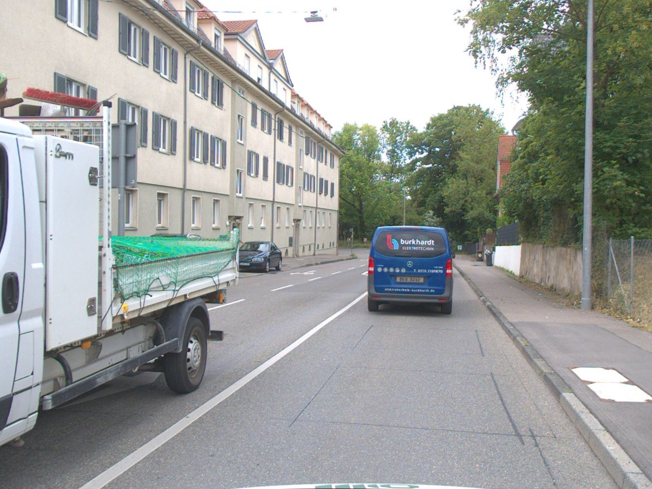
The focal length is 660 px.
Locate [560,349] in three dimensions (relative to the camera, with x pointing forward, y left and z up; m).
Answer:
(8.95, -3.19, -1.37)

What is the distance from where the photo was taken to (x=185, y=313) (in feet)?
20.9

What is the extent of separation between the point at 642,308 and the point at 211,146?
23.7 metres

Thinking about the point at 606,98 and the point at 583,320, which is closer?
the point at 583,320

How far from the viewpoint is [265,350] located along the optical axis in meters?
9.07

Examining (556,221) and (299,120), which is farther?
(299,120)

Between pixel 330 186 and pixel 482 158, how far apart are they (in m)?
15.6

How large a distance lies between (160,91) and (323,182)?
120 ft

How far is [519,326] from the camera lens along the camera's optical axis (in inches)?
449

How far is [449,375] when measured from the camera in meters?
7.67

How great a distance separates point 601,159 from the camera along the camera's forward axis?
15819 millimetres

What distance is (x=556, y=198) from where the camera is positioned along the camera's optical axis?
68.6ft

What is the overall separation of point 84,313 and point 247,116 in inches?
1375

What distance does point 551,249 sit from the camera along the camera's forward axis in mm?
20342

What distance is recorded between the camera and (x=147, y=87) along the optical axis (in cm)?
2514

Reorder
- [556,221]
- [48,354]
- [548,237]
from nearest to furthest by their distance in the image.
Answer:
[48,354]
[556,221]
[548,237]

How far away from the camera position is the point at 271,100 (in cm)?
4138

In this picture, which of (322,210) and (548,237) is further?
(322,210)

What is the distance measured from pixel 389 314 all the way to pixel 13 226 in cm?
1080

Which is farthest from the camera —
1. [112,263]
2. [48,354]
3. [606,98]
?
[606,98]

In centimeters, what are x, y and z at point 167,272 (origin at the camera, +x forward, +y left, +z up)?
(580, 139, -23)

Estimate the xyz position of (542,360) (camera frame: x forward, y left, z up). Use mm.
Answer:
(8150, -2684, -1375)

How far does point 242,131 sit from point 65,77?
59.0ft
